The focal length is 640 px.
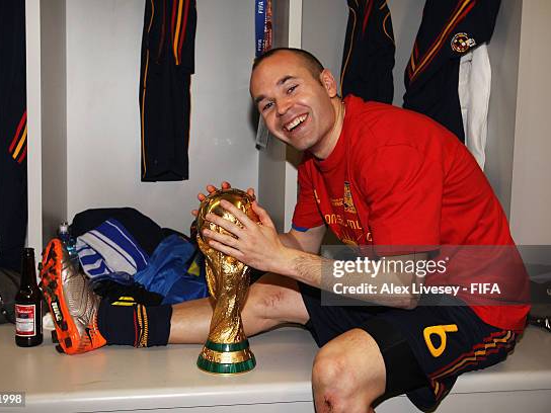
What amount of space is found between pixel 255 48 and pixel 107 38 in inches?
23.1

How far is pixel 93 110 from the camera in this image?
2532mm

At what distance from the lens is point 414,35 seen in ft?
8.65

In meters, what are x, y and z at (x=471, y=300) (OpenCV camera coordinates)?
(0.48, 0.23, 1.56)

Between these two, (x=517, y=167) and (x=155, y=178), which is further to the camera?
(x=155, y=178)

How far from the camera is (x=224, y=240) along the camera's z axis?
1402mm

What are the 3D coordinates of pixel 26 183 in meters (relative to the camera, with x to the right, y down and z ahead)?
(-0.85, -0.08, 2.17)

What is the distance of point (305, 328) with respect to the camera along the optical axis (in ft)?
6.48

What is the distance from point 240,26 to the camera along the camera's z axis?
260 cm

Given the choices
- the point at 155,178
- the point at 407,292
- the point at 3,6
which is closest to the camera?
the point at 407,292

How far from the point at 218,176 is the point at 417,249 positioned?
1.42 m

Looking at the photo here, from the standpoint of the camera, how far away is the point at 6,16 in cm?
206

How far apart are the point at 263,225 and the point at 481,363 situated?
64cm

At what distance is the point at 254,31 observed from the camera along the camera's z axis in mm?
2591

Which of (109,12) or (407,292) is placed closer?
(407,292)

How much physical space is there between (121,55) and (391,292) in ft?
5.28

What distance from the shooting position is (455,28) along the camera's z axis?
2151mm

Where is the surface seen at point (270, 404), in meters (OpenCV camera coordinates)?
(-0.01, 0.47, 1.52)

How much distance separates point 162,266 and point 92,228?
0.33 m

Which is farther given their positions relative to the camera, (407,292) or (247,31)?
(247,31)

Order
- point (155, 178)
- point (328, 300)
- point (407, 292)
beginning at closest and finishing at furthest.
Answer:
point (407, 292)
point (328, 300)
point (155, 178)

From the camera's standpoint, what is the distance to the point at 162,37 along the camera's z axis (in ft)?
7.59

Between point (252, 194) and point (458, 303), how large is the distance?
1.89 ft
